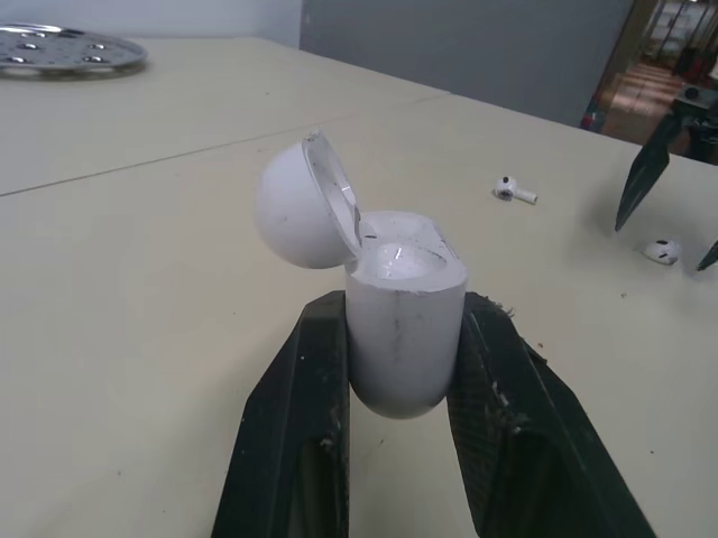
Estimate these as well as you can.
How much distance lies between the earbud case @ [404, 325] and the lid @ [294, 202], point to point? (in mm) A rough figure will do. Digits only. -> 26
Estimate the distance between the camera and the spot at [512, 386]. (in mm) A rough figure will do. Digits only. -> 63
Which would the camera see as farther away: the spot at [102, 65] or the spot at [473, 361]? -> spot at [102, 65]
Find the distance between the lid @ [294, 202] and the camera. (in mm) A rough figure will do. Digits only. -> 69
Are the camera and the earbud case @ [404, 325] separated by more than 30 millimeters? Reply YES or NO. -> YES
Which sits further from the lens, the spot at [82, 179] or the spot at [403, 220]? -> spot at [82, 179]
